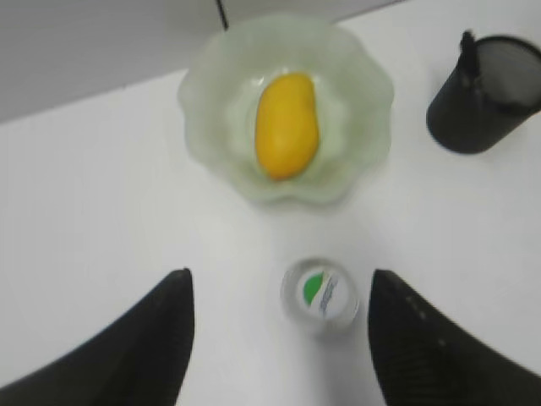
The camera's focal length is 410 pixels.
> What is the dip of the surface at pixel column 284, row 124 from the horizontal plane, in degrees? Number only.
2
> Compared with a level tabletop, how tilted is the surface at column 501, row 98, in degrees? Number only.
12
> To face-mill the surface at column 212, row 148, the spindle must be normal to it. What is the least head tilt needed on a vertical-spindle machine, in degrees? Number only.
43
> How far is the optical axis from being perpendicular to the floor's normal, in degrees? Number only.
77
